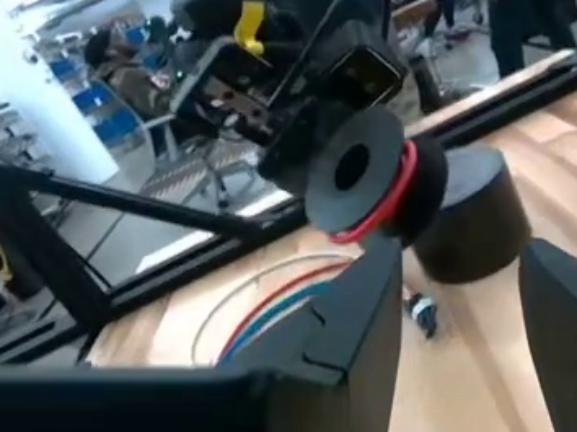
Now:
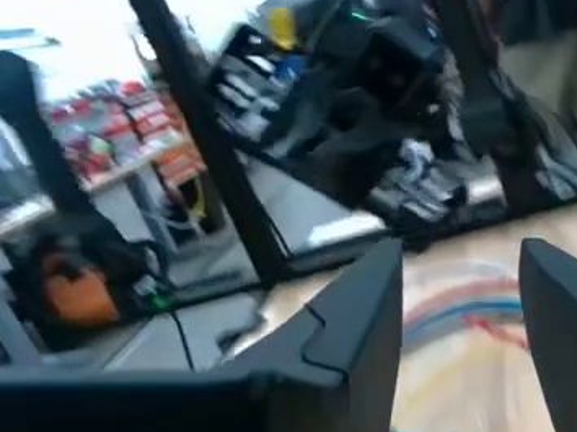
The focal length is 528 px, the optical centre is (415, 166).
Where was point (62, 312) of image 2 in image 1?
out of view
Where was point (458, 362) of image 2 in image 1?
hidden
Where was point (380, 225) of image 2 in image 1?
[209, 239]
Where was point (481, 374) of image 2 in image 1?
hidden
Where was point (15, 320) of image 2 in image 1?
out of view
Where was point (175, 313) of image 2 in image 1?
out of view
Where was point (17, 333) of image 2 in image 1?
out of view
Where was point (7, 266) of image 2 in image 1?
out of view
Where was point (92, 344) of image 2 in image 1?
out of view
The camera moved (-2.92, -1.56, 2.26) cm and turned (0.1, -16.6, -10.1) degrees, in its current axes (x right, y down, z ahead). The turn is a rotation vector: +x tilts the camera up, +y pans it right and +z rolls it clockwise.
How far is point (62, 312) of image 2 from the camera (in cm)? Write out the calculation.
In image 1: out of view, so can't triangulate
Depth ≈ 286.8 cm
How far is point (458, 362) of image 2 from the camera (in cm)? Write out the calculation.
In image 1: hidden, so can't triangulate
Depth ≈ 44.3 cm
